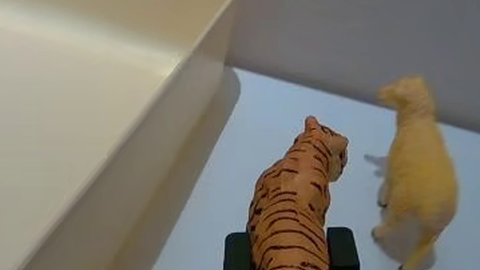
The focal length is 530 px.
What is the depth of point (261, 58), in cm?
38.2
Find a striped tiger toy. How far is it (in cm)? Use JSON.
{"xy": [292, 251], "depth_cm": 15.2}
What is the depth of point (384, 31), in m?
0.36
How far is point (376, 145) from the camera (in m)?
0.34
